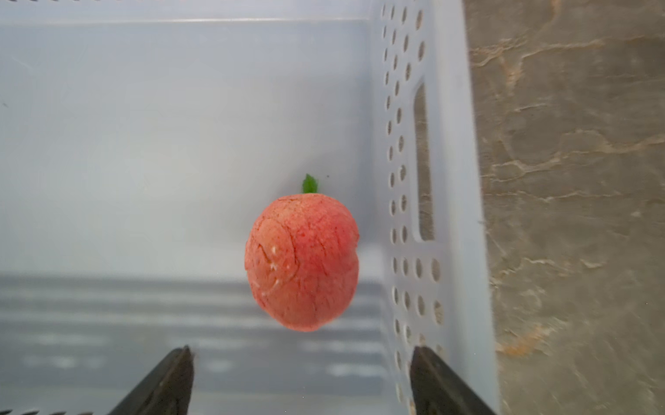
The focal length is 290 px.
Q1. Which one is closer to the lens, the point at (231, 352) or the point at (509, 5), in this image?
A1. the point at (231, 352)

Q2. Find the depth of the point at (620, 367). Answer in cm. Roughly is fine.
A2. 19 centimetres

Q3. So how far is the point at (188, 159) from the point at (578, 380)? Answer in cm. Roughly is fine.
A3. 27 centimetres

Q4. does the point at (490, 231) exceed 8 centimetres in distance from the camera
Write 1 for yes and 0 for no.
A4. 1

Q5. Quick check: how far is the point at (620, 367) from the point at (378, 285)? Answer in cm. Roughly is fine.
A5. 14 centimetres

